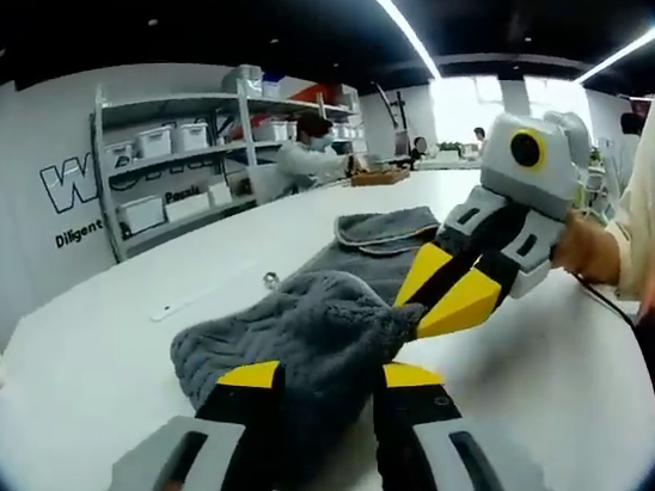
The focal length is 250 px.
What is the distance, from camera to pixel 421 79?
185.30 inches

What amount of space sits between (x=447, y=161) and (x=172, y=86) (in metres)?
3.546

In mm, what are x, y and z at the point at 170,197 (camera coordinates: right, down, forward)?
(-1680, -522, 2306)

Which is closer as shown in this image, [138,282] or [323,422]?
[323,422]

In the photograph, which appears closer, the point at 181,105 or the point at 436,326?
the point at 436,326

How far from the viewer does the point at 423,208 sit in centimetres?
44.8

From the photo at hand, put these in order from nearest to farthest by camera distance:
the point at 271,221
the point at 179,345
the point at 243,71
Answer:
1. the point at 179,345
2. the point at 271,221
3. the point at 243,71

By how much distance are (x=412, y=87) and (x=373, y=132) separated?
61.48 inches

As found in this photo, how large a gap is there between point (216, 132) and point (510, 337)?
329.0cm

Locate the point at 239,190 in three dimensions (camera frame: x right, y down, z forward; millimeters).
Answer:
(-1073, -677, 2925)

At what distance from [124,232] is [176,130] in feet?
3.289

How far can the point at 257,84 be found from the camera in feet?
8.168

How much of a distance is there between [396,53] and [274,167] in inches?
158.45

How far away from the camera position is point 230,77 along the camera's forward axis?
235.3 centimetres

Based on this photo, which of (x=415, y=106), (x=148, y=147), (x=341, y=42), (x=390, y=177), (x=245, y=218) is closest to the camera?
(x=245, y=218)

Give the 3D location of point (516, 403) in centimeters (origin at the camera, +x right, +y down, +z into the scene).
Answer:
(12.9, 10.6, 10.9)

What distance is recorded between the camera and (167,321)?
287 millimetres

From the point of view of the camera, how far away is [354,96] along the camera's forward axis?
4.847 m

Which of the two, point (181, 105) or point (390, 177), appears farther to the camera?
point (181, 105)

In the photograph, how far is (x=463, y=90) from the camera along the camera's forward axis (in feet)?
14.324

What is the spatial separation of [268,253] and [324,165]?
1.178 meters

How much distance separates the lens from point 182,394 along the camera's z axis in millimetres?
165

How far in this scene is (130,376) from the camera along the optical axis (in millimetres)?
181
